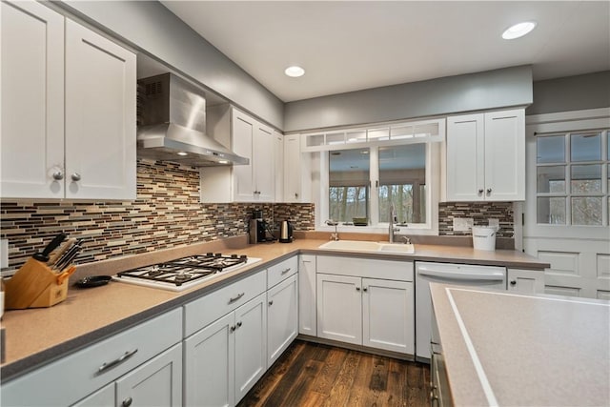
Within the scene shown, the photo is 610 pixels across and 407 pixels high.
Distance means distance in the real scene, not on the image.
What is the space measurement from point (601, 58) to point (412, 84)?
1.38 metres

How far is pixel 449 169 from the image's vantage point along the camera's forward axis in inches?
94.1

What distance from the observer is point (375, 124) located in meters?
2.68

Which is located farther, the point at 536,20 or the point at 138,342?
the point at 536,20

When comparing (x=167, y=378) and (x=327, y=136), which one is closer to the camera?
(x=167, y=378)

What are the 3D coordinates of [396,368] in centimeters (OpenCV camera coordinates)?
(73, 130, 212)

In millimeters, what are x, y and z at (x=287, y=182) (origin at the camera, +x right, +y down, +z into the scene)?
(-193, -230, 2947)

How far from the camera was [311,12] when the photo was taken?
1605mm

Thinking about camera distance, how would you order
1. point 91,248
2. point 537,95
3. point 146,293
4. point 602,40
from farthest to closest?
point 537,95 > point 602,40 > point 91,248 > point 146,293

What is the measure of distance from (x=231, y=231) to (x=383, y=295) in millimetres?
1496

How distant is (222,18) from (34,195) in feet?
4.53

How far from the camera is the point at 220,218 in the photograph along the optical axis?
247cm

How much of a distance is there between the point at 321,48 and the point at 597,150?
250 cm

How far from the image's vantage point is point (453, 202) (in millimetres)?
2586

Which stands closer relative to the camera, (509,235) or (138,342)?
(138,342)

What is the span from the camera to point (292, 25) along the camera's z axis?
172 centimetres

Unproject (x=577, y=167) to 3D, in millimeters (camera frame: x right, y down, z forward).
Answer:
(2378, -316, 2348)

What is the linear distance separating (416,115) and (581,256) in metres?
1.85

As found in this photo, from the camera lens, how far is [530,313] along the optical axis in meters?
1.01

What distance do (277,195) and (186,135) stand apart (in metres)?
1.28

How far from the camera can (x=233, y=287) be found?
5.21ft

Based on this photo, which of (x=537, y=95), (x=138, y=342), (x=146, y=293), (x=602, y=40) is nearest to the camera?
(x=138, y=342)

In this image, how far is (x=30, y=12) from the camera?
39.8 inches
